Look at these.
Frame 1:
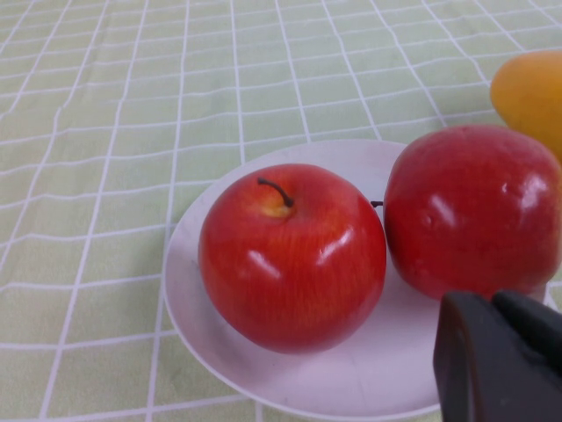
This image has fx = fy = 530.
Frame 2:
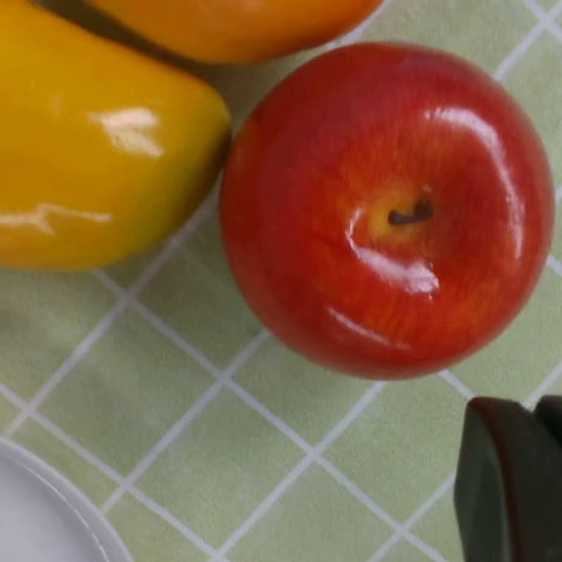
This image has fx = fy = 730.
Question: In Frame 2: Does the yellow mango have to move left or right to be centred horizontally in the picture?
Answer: Right

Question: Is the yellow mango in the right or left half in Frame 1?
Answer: Right

